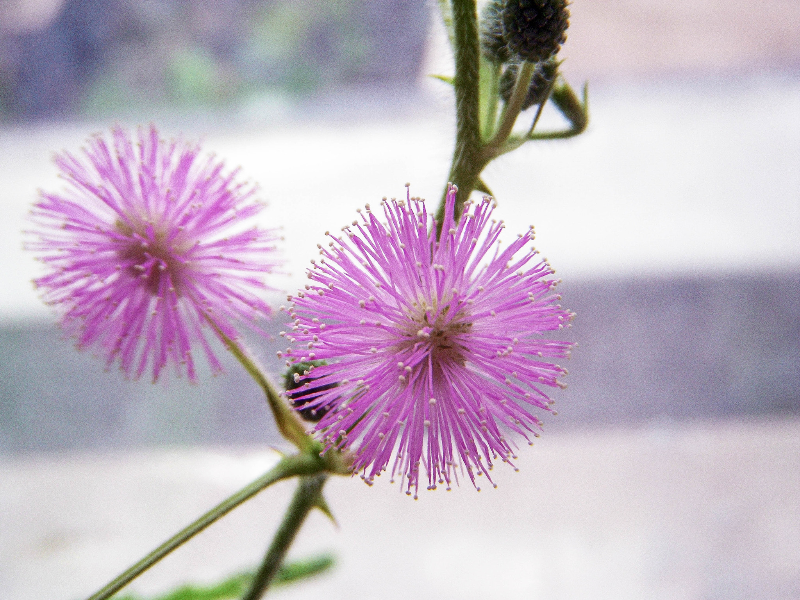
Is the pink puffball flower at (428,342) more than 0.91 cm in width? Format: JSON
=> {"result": true}
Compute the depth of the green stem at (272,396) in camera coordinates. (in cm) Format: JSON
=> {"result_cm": 7.8}
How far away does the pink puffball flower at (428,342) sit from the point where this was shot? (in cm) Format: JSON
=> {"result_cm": 7.2}
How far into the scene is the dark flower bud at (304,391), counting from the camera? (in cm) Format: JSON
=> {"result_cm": 7.2}
